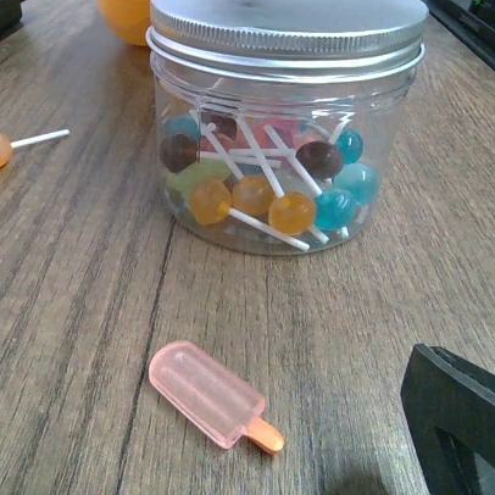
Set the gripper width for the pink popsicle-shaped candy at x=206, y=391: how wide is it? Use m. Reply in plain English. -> The pink popsicle-shaped candy at x=206, y=391: about 0.015 meters.
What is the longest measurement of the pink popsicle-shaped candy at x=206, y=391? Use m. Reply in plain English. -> Maybe 0.034 meters.
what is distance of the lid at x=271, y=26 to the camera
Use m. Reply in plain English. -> Roughly 0.116 meters from the viewpoint.
